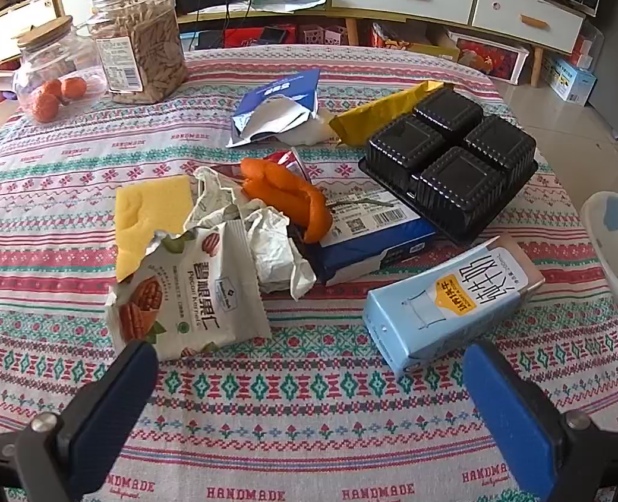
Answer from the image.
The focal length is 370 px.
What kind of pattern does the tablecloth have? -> It has colourful bands of small geometric shapes in red, green and pink, with the word HANDMADE printed in places.
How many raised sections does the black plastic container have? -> Four raised sections
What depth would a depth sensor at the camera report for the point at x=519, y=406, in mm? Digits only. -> 73
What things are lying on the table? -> There are two clear jars, several snack packets and wrappers, a yellow square, crumpled white paper, an orange object, a blue and white box, a light blue carton and a black plastic container.
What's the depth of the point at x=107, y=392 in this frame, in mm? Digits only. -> 77
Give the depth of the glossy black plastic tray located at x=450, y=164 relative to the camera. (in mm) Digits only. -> 233
